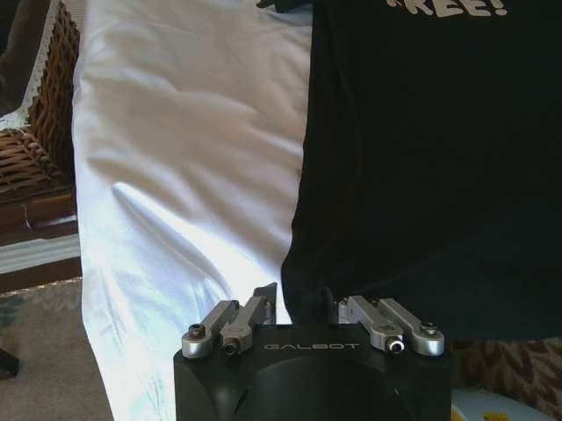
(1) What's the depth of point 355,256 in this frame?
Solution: 27.8 cm, roughly.
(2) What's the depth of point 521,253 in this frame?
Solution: 31.2 cm, roughly.
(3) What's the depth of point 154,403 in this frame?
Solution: 23.7 cm, roughly.
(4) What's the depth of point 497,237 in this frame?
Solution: 31.1 cm, roughly.
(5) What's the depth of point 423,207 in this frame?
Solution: 28.2 cm, roughly.
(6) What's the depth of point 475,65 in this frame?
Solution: 34.3 cm, roughly.
